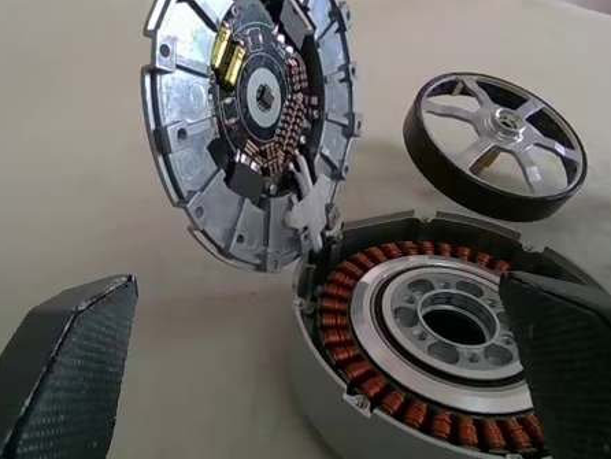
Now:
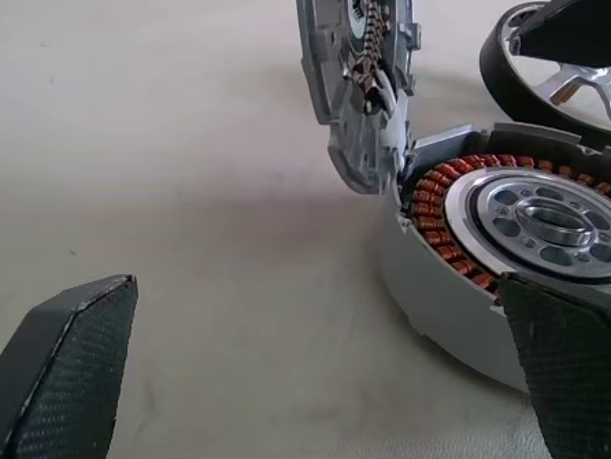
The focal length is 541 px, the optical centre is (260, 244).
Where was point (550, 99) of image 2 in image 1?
[469, 169]
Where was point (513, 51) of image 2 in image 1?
[433, 123]
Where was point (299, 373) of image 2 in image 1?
out of view
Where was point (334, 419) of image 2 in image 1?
out of view
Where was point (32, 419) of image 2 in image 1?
on the gripper
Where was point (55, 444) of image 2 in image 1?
on the gripper
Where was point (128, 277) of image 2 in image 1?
on the gripper
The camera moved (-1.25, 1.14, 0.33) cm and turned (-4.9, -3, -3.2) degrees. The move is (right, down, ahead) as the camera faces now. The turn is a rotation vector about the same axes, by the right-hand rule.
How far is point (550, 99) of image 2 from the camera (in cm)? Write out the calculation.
In image 1: (469, 169)
Lens distortion: small
Corrected for the turn = (469, 169) rotated by (4.9, 3, 3.2) degrees = (511, 132)
Disparity in x = 511 - 550 = -39 px
Pixels from centre = 511 - 260 = 251 px
Depth = (focal length · move right - pixels from centre · move ahead) / disparity = (541 · (-1.25) - 251 · 0.33) / (-39) = (-676.25 - 82.83) / (-39) = -759.08 / (-39) = 19.5 cm
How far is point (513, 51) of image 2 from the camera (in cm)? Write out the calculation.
In image 1: (433, 123)
Lens distortion: small
Corrected for the turn = (433, 123) rotated by (4.9, 3, 3.2) degrees = (477, 82)
Disparity in x = 477 - 513 = -36 px
Pixels from centre = 477 - 260 = 217 px
Depth = (focal length · move right - pixels from centre · move ahead) / disparity = (541 · (-1.25) - 217 · 0.33) / (-36) = (-676.25 - 71.61) / (-36) = -747.86 / (-36) = 20.8 cm
